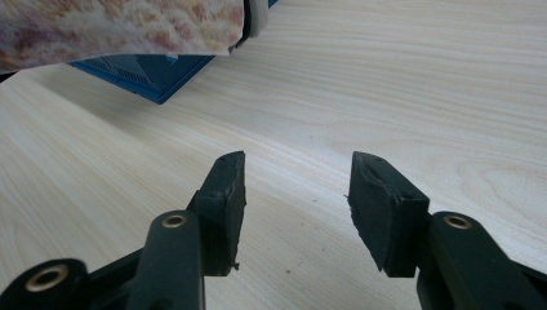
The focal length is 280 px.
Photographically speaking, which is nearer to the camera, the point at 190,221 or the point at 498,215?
the point at 190,221

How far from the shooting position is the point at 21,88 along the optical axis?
1.230ft

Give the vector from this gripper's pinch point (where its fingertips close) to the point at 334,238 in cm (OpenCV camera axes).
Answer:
(2.5, 4.0, 4.3)

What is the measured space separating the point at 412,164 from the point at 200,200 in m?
0.144

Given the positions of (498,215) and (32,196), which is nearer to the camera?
(498,215)

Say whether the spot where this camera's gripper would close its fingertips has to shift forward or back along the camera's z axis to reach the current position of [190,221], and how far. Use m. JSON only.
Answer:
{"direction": "back", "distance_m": 0.045}

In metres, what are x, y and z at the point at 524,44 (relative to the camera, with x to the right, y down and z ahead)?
(0.188, -0.082, 0.208)

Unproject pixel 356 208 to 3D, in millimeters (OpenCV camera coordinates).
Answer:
(28, 18, 93)

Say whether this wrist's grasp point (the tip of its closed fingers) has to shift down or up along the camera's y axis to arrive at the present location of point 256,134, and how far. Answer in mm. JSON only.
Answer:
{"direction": "up", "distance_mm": 22}

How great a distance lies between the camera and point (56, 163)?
25.7 cm

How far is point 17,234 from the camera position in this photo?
0.214m

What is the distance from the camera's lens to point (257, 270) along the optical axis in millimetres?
154

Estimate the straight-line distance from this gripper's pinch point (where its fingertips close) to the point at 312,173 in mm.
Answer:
74

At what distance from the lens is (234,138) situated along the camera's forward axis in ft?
0.726

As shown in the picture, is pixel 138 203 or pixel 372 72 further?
pixel 372 72

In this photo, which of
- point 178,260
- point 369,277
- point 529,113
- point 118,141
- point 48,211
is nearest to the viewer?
point 178,260

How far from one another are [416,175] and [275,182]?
86 mm

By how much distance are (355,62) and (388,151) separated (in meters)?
0.099

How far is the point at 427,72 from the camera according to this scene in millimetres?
214

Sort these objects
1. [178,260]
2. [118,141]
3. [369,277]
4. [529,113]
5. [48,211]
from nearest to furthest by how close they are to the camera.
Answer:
1. [178,260]
2. [369,277]
3. [529,113]
4. [48,211]
5. [118,141]

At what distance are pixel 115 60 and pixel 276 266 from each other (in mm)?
259

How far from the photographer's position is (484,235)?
6.2 cm

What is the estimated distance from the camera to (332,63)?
0.249 metres

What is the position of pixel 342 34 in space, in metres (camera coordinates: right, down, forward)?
(0.068, -0.118, 0.274)

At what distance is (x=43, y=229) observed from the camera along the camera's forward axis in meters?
0.211

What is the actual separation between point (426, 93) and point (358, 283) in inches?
5.63

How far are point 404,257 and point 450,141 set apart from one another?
0.430ft
